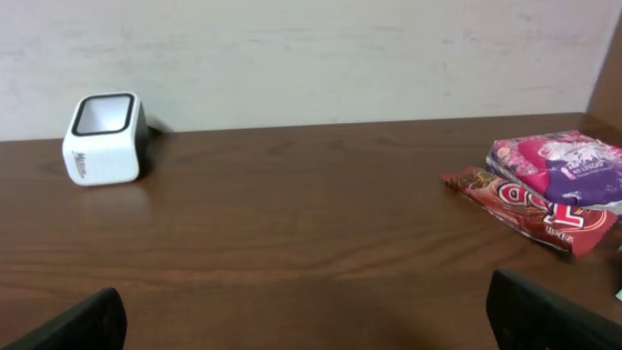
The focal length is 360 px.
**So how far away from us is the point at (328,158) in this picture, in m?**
0.52

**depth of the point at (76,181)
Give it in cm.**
45

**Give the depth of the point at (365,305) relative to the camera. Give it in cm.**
30

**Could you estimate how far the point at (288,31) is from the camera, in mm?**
540

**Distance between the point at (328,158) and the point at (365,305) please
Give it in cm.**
26

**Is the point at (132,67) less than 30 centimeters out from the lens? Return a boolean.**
false

